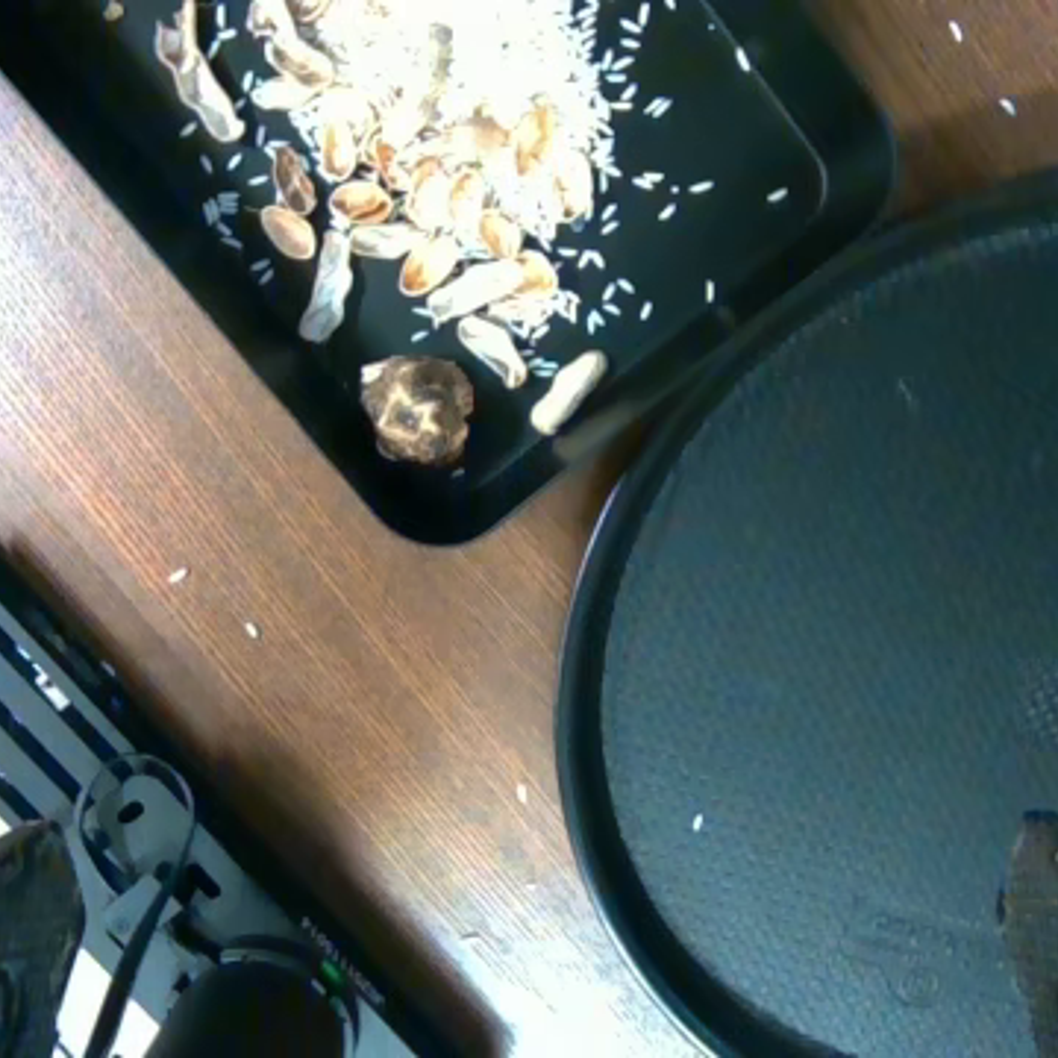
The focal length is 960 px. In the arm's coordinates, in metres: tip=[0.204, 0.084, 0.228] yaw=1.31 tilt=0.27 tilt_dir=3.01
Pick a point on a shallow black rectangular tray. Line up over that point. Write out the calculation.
Shallow black rectangular tray: pixel (771, 127)
Where the gripper would land: (571, 500)
Offset right in the picture ≈ 0.063 m
Offset up in the picture ≈ 0.121 m
Picture right, in the arm's axes = (cos(yaw), sin(yaw)) = (cos(1.31), sin(1.31)) = (0.258, 0.966)
Picture up, in the arm's axes = (-sin(yaw), cos(yaw)) = (-0.966, 0.258)
Move = offset right * picture right + offset up * picture up = 0.063 * (0.258, 0.966) + 0.121 * (-0.966, 0.258) = (-0.101, 0.092) m
Goal = tip + move = (0.204, 0.084) + (-0.101, 0.092) = (0.103, 0.176) m
Length of the move = sqrt((-0.101)^2 + 0.092^2) = 0.137 m
Lined up before moving (within 0.02 m)? 0.137 >= 0.02, so no
